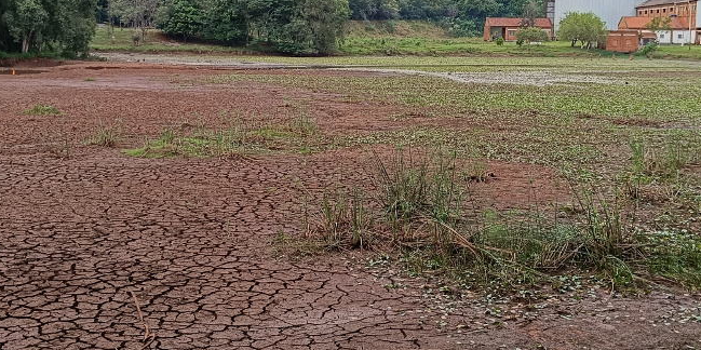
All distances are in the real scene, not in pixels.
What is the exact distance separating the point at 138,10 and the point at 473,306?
58.5 meters

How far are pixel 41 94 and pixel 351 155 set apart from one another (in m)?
15.0

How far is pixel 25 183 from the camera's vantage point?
399 inches

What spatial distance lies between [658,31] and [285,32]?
39.2m

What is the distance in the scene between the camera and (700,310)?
18.6 ft

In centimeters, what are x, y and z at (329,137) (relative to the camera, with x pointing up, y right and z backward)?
(65, -36, -1450)

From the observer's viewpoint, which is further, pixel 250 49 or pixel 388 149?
pixel 250 49

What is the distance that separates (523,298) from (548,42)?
71.9 m

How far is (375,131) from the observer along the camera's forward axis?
15.6m

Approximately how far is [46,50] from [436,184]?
4043cm

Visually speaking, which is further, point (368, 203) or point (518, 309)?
point (368, 203)

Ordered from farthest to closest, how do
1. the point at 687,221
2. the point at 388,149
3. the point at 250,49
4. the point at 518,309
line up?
1. the point at 250,49
2. the point at 388,149
3. the point at 687,221
4. the point at 518,309

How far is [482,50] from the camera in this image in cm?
6609

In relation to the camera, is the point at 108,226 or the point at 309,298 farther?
the point at 108,226

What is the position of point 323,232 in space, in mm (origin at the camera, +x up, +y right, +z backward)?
(-519, -246, -7465)

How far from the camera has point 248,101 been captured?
22.2m

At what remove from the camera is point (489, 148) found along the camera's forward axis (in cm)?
1314

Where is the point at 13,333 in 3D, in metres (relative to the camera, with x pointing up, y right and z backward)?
(-1.00, -2.14, -5.22)

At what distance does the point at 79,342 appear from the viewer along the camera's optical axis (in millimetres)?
5097

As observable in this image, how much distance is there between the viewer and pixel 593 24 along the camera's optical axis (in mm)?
69382

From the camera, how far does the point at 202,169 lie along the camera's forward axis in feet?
36.9

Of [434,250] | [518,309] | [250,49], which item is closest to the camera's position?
[518,309]

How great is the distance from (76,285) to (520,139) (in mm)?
9606
